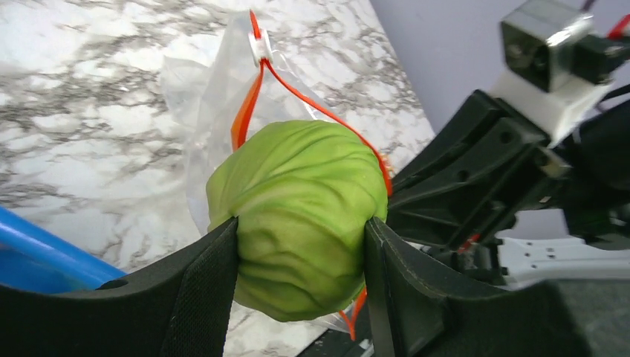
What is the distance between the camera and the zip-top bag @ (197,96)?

Around 44.6 centimeters.

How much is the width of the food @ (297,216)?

Around 8.1 centimeters.

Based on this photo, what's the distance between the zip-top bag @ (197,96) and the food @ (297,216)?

Around 38.5 centimeters.

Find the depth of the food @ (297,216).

Around 12.2 centimeters.

